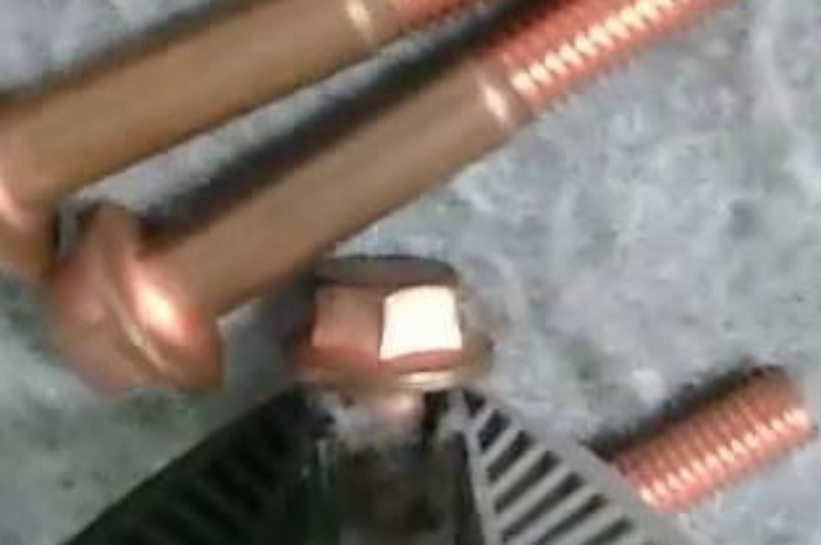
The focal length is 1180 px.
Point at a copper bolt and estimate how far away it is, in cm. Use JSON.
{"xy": [137, 305], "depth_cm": 10.6}
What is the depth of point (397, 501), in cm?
11.7
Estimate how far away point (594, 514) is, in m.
0.10
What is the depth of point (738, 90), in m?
0.11
